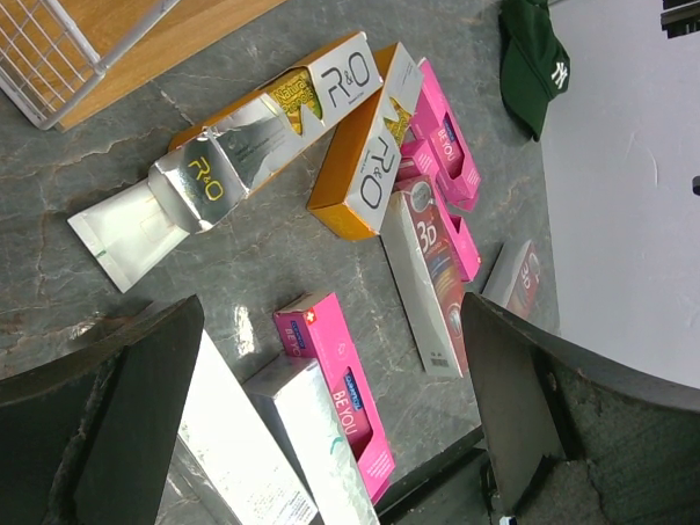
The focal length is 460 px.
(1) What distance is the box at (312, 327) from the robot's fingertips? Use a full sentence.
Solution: Right now, the box at (312, 327) is 16.9 cm from the gripper tips.
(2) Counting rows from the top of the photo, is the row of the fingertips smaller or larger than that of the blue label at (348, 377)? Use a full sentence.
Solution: The row number is smaller for the fingertips.
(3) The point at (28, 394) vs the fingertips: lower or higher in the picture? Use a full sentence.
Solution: The point at (28, 394) is lower in the picture.
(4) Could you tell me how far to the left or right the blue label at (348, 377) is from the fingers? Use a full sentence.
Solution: For the fingers to line up with the blue label at (348, 377), the hand should shift 1.1 cm to the right.
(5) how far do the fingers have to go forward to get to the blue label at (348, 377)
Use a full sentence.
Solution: Looking down the gripper's axis, the fingertips are behind the blue label at (348, 377) by 6.2 cm.
